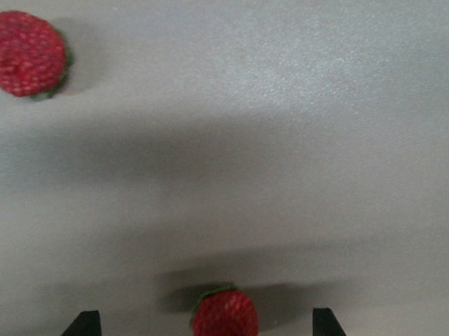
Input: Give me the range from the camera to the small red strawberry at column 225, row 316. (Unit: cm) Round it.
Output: 16 cm
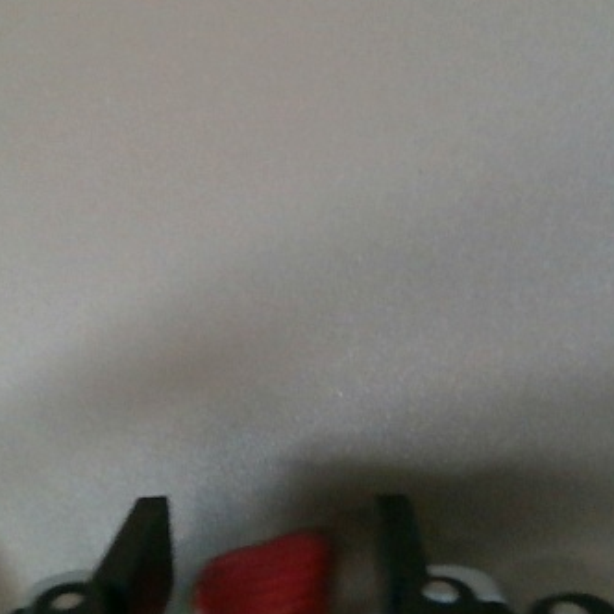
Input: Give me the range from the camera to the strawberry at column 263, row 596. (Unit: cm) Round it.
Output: 14 cm
